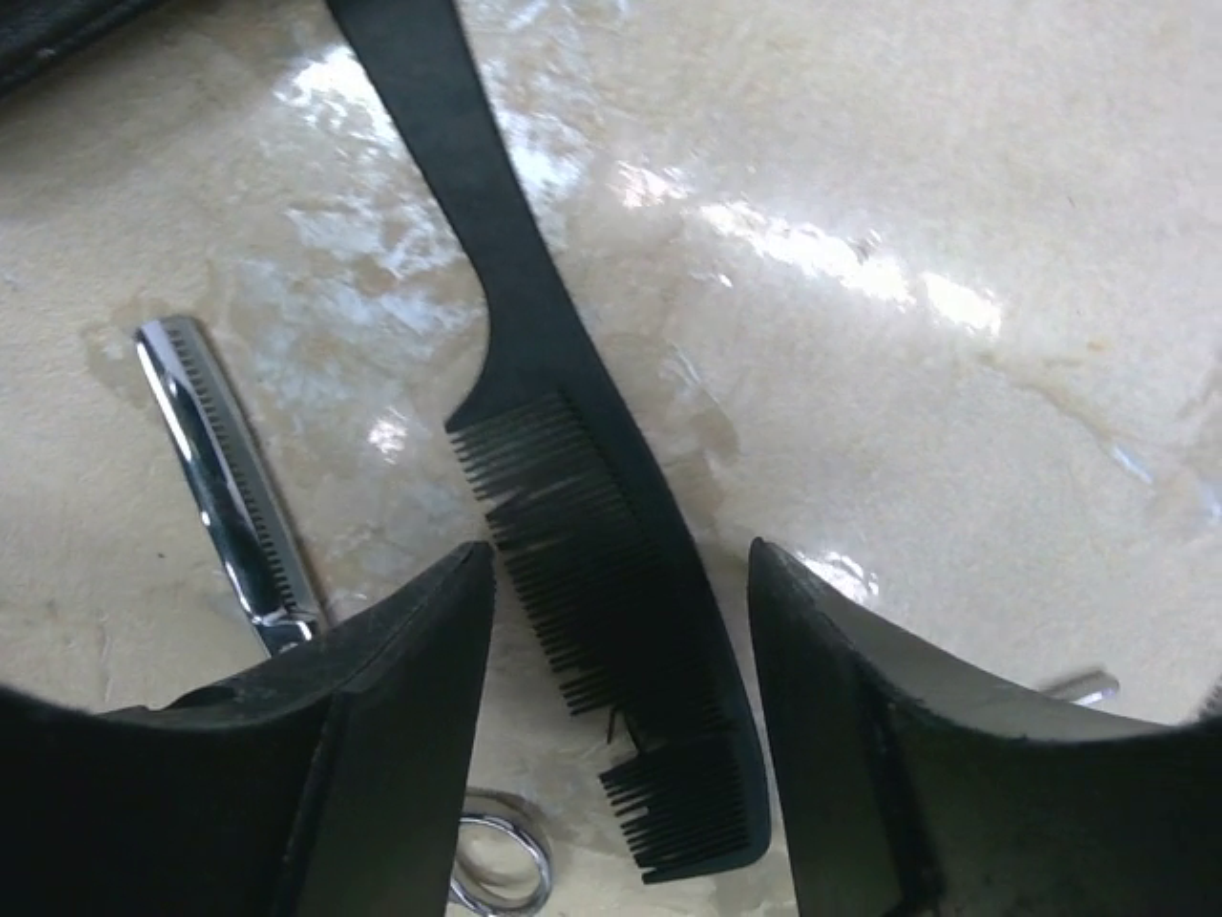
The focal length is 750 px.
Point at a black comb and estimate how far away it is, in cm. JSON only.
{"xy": [592, 535], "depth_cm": 15.0}
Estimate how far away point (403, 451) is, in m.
0.147
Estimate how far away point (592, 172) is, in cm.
13.4
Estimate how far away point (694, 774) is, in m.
0.163
